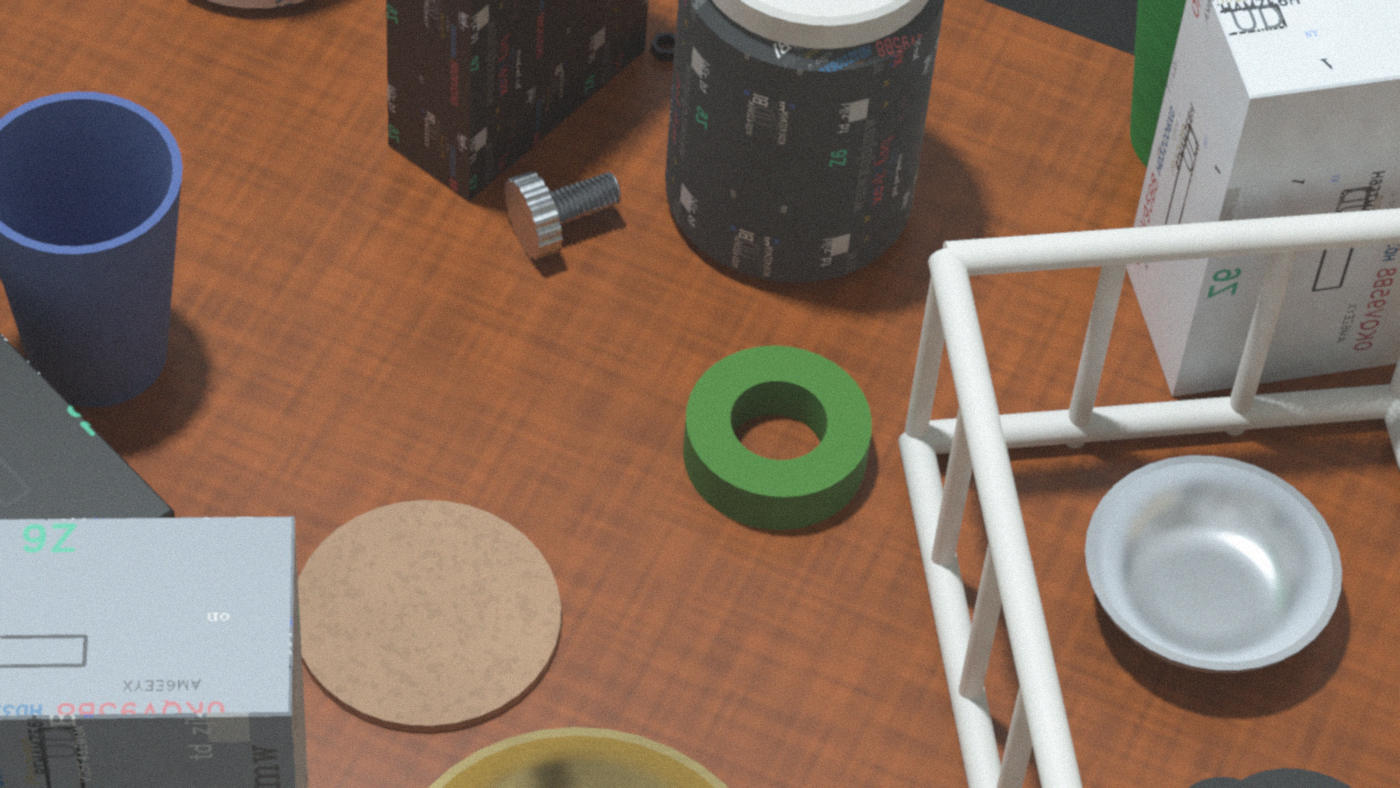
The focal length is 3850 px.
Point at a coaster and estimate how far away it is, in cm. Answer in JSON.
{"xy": [427, 616], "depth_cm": 122.5}
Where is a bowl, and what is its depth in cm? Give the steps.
Pixel: (1213, 564)
Edges: (1087, 564), (1340, 564)
Size in pixels = 1340 - 1087 = 253 px
Real size ≈ 8.2 cm
Depth = focal length × real size / size in pixels = 3850 × 8.2 / 253 = 124.8 cm
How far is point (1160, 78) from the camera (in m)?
1.312
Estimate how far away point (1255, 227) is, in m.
1.203
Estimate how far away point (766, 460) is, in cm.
125.0
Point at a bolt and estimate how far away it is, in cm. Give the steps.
Pixel: (553, 208)
Edges: (512, 222), (618, 187)
Size in pixels = √((618 - 512)² + (222 - 187)²) = 112 px
Real size ≈ 3.8 cm
Depth = focal length × real size / size in pixels = 3850 × 3.8 / 112 = 130.6 cm
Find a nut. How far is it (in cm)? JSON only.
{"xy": [660, 41], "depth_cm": 137.7}
